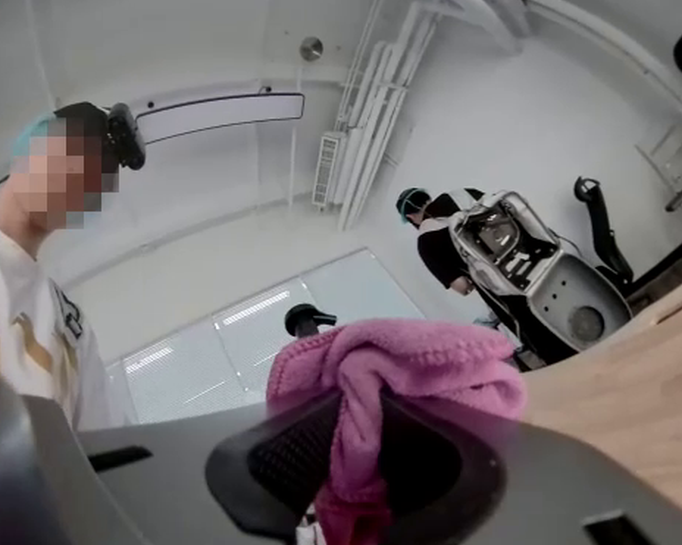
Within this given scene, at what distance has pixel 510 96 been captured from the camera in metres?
1.198

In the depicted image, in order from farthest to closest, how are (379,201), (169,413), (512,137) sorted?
(379,201) > (169,413) > (512,137)

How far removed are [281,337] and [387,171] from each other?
2.324 metres

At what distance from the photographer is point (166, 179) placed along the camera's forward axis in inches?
72.02

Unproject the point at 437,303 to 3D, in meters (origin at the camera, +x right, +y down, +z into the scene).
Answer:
(1.206, 0.387, 2.609)

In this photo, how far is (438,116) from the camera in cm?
180.6

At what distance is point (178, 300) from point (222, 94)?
2052 millimetres

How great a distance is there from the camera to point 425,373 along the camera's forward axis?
89 millimetres

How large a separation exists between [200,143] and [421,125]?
86.44 inches

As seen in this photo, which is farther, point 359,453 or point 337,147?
point 337,147

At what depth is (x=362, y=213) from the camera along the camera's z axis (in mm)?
3247

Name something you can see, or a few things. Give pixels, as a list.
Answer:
- cloth (391, 359)

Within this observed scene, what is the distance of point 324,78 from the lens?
5.639 feet

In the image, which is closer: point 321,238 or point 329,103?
point 329,103

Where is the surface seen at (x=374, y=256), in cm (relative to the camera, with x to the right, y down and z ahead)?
(44.9, -22.2, 298.6)

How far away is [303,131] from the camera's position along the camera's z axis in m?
2.209

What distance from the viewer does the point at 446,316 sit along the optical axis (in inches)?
100.02

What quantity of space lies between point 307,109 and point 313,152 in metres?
0.539
